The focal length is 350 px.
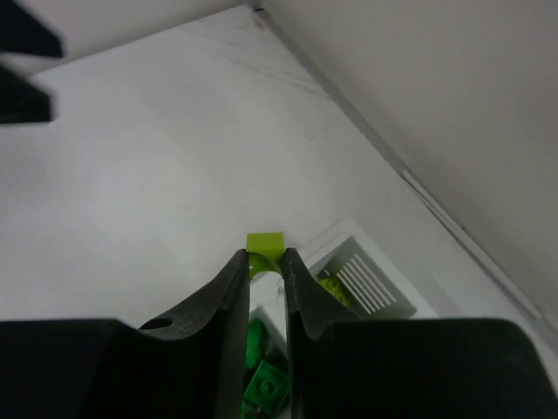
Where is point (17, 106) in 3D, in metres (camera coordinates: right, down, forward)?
(-0.103, -0.041, 0.133)

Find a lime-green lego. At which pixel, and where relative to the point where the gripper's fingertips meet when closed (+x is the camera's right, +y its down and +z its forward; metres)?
(266,242), offset (-0.001, -0.007, -0.005)

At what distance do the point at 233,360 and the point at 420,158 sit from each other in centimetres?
43.6

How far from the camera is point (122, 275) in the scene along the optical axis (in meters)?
0.374

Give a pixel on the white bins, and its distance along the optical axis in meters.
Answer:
(370,284), 0.292 meters

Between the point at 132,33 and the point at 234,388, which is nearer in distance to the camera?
the point at 234,388

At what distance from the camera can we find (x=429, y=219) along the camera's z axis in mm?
434

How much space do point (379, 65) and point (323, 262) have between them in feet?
0.951

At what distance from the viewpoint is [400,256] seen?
411 mm

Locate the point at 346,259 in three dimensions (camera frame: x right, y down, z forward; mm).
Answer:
(58, 42, 304)

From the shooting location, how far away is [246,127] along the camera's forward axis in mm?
473

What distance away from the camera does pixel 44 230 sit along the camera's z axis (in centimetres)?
38.8

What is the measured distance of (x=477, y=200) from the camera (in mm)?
408

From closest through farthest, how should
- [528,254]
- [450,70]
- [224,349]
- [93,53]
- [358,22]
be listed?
[224,349] < [450,70] < [528,254] < [358,22] < [93,53]

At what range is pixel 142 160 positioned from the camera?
0.438 metres

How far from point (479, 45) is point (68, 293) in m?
0.478

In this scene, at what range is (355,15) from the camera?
1.414ft

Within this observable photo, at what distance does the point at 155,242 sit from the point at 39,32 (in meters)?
0.238

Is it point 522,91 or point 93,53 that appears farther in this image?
point 93,53
